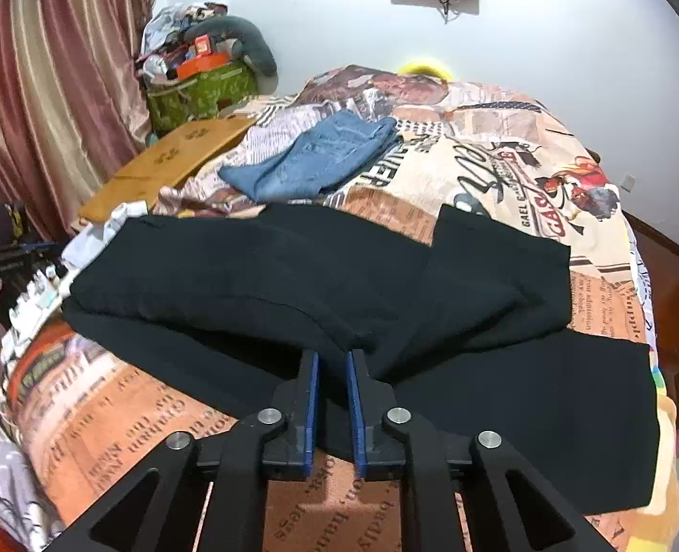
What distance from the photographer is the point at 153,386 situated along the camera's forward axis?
5.24 inches

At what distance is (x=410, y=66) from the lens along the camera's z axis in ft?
3.818

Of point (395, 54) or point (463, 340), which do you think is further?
point (395, 54)

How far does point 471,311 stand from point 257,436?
175 mm

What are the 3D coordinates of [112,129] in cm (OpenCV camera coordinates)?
(-126.8, -85.2, 113.7)

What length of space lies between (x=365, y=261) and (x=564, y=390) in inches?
8.13

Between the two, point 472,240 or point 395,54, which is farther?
point 395,54

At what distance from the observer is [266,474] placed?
0.199ft

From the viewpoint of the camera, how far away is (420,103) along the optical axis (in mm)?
599

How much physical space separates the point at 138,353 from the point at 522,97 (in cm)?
82.1

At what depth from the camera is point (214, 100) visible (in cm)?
125.3

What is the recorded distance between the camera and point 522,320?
21.7cm

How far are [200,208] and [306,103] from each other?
433 mm

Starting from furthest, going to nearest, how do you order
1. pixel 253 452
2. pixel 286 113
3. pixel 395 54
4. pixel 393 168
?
pixel 395 54, pixel 286 113, pixel 393 168, pixel 253 452

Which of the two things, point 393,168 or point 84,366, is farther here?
point 393,168

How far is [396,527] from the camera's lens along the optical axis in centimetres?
9.4

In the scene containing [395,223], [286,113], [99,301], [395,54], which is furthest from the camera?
[395,54]

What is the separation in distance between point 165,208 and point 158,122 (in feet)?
5.037

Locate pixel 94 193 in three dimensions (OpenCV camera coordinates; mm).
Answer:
(-1329, -469, 1145)

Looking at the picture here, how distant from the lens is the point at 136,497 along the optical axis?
4.1 centimetres

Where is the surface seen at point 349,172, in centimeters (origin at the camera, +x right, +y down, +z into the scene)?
(1.6, -15.4, 42.1)

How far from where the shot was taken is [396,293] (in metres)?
0.213

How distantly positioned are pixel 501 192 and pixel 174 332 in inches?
15.52
